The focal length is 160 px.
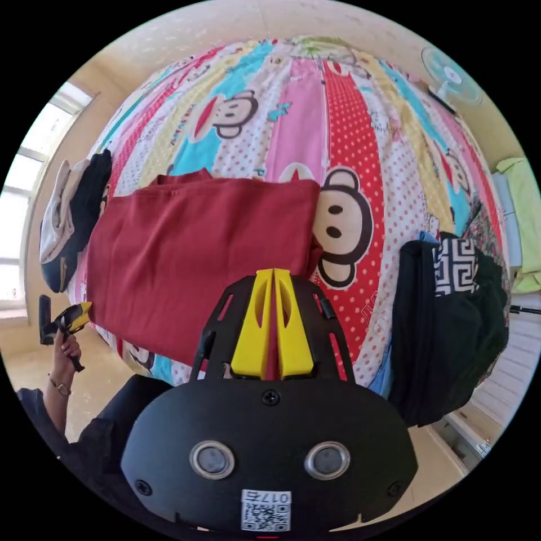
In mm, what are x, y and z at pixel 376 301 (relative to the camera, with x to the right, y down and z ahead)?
(189, 48, 235)

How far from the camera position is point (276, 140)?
0.26 m

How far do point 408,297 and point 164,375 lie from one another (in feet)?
1.68

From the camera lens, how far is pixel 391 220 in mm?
230

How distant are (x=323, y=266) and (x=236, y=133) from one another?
0.35 meters

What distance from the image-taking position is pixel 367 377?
0.23m

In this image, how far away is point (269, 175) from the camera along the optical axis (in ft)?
0.87

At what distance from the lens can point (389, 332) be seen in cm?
23.2

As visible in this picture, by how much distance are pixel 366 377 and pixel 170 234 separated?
454mm

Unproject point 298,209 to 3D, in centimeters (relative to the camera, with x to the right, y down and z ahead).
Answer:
(4.6, -9.9, 23.0)

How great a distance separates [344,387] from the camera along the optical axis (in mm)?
45

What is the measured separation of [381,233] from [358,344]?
200 millimetres

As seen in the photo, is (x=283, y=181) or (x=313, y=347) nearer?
(x=313, y=347)

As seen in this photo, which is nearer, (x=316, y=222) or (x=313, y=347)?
(x=313, y=347)

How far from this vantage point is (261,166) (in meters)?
0.27

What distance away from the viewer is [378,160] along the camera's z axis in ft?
0.74

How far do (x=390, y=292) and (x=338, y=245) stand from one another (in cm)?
13.3

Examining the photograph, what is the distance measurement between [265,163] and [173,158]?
0.24m

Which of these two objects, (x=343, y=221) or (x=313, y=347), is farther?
(x=343, y=221)

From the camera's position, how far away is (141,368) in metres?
0.27

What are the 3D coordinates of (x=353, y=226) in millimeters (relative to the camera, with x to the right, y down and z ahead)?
(146, -82, 240)
